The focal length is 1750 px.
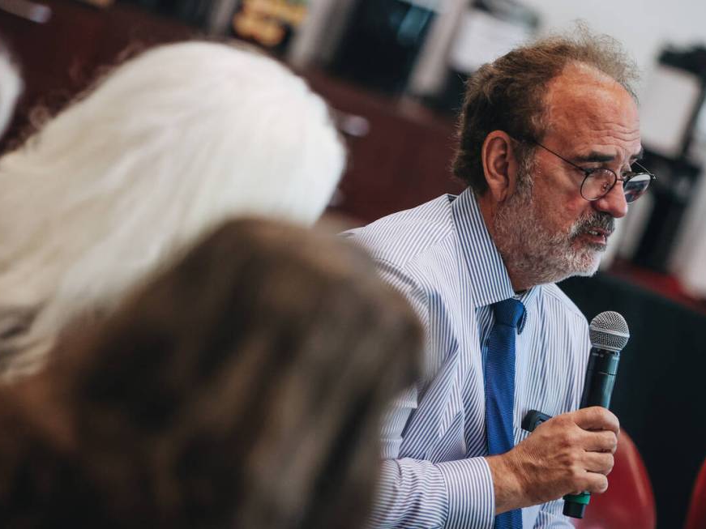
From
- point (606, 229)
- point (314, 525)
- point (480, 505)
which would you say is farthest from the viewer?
point (606, 229)

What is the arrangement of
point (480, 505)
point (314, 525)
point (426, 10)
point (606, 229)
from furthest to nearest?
point (426, 10), point (606, 229), point (480, 505), point (314, 525)

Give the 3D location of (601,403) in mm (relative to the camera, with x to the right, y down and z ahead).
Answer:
(371, 207, 2607)

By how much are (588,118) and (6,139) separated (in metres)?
3.42

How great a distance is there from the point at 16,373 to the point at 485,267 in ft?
4.77

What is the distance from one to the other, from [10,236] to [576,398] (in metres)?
1.66

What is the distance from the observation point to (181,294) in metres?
1.09

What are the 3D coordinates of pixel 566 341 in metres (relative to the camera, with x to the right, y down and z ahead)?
(0.39, 0.14, 3.21)

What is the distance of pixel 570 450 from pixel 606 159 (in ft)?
2.24

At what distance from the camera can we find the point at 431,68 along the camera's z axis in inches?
309

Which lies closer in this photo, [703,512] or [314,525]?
[314,525]

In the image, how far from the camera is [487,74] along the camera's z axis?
328 cm

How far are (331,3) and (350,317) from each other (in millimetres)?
6634

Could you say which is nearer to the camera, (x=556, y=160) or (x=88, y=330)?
(x=88, y=330)

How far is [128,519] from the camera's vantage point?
1.03 metres

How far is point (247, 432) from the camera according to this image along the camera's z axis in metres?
1.03

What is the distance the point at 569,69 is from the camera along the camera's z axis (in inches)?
123

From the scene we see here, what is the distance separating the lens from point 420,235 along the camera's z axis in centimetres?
285

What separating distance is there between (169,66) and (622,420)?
330 cm

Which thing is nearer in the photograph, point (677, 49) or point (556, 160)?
point (556, 160)

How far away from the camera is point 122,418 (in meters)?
1.07

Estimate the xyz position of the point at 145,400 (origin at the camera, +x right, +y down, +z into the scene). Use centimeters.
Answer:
(-13, 8, 107)

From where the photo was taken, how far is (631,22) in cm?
780
